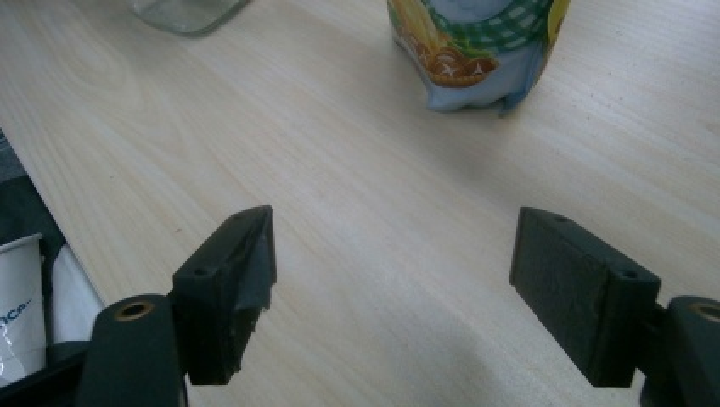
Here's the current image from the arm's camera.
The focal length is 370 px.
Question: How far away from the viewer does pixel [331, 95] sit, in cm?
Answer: 20.5cm.

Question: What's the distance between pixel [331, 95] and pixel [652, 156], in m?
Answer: 0.161m.

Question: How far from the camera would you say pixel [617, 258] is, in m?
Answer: 0.071m.

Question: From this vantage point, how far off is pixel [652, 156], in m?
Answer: 0.171m.

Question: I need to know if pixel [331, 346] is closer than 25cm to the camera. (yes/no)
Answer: Yes.

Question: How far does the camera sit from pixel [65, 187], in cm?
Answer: 18.2cm.

